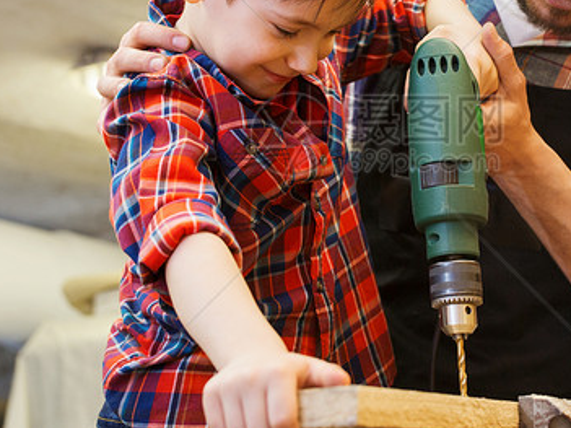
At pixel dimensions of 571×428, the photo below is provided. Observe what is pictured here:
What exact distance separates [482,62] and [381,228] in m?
0.41

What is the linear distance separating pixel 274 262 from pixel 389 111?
0.46 m

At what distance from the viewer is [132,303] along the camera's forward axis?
1.38 metres

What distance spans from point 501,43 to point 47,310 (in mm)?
4799

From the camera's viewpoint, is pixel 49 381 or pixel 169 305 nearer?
pixel 169 305

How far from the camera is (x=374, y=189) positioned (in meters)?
1.81

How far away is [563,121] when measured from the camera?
1727mm

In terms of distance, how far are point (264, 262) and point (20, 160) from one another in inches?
192

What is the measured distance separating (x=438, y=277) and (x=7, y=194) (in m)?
5.71

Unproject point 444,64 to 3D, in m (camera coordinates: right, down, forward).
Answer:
(0.19, -0.18, 1.37)

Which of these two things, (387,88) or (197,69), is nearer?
(197,69)

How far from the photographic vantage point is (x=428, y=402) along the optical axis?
925 mm

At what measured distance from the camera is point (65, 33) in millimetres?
4514

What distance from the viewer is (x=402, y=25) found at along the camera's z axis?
5.52 ft

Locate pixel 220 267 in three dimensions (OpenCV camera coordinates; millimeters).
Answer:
(-62, 51, 1130)

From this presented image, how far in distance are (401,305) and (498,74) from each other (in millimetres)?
426

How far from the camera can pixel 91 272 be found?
6249mm

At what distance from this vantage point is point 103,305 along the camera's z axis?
5.65 metres

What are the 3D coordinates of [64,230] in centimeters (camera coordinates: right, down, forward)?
(-141, 10, 755)

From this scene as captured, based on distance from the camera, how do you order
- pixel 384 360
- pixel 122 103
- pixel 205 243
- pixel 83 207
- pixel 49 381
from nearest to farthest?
pixel 205 243 → pixel 122 103 → pixel 384 360 → pixel 49 381 → pixel 83 207

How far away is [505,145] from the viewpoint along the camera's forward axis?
1.51 metres

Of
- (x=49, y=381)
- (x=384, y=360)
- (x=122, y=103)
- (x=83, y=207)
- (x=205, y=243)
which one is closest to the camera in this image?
(x=205, y=243)

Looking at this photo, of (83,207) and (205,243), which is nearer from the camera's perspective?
(205,243)
